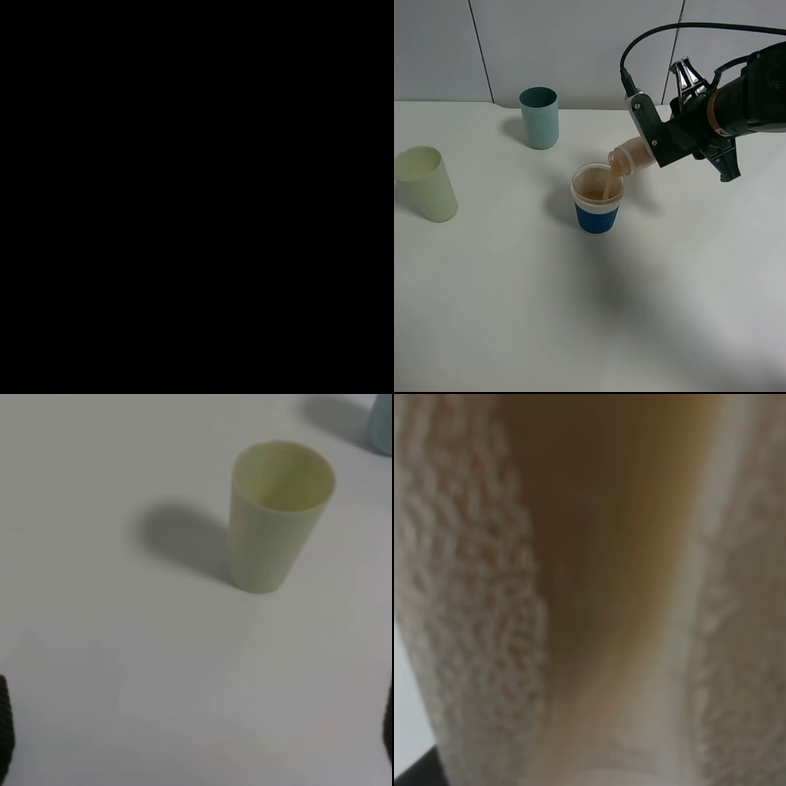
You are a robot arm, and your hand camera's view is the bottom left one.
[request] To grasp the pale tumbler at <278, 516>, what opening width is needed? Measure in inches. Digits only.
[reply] 2
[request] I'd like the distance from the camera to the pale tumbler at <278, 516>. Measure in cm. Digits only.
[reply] 29
